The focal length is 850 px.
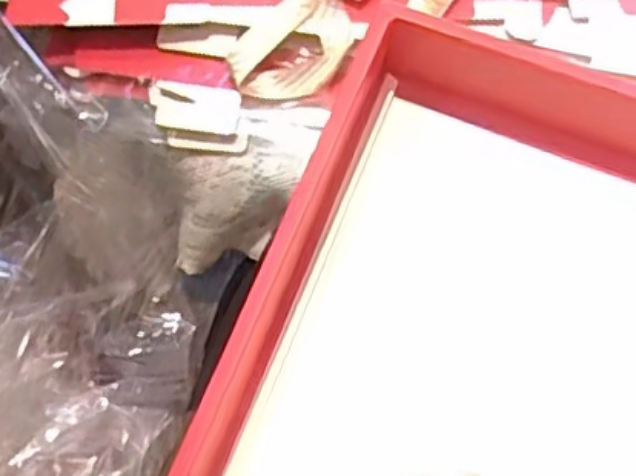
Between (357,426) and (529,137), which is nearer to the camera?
(357,426)

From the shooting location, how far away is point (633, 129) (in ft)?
1.726

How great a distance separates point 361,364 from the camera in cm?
49.2

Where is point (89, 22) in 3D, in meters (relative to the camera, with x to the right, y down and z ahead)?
(-0.140, -0.132, 0.519)

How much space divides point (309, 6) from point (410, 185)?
0.128 meters

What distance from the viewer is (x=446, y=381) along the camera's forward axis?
0.503 m

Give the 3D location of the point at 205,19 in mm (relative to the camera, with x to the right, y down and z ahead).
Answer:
(-69, -134, 524)

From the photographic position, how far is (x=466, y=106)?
1.746ft

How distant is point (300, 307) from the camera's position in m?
0.483

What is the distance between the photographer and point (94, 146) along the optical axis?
21.57 inches

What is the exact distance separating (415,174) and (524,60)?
0.307 ft

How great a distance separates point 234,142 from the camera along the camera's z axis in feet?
1.723

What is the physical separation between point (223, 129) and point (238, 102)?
0.019 meters

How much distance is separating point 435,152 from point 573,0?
13.7 cm

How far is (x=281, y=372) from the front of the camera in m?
0.474

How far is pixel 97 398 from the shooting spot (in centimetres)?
51.5

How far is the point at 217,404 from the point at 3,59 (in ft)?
0.787

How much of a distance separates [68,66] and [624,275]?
36.8 centimetres

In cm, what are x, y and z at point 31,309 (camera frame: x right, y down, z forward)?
(-17.1, 4.3, 50.3)
